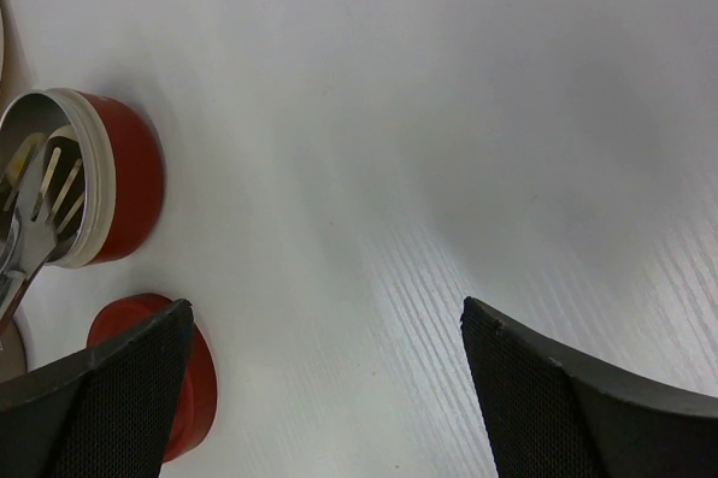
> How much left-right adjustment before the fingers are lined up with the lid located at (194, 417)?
Left 8.4 centimeters.
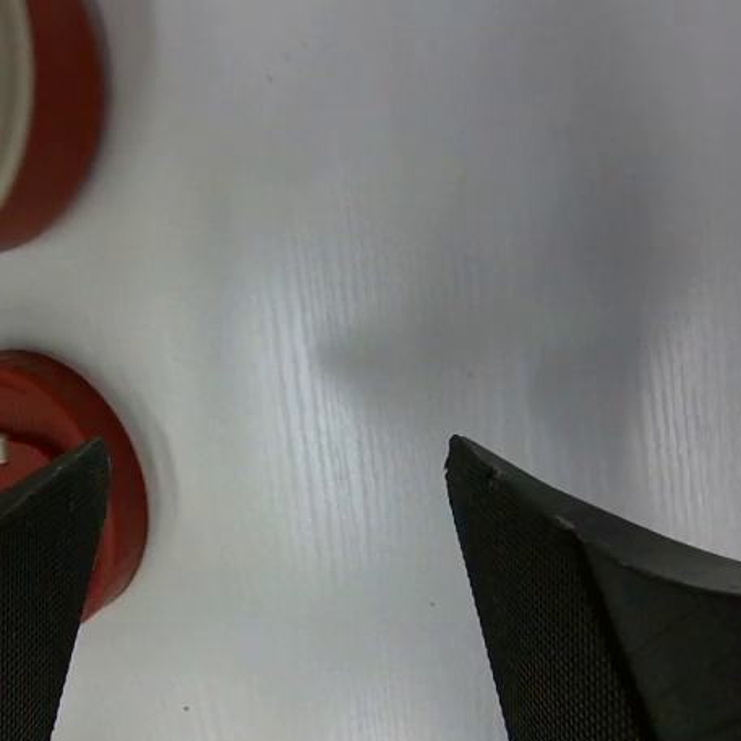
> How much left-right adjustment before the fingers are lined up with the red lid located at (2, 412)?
Left 10.7 centimeters.
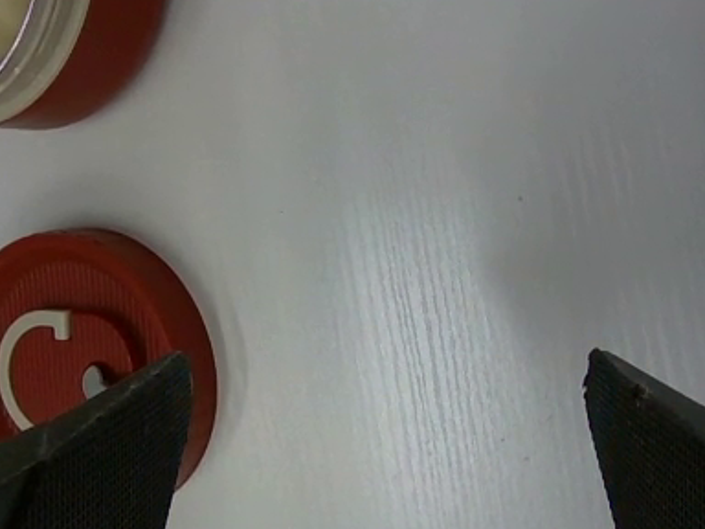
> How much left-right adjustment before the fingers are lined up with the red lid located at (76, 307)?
Left 11.8 centimeters.
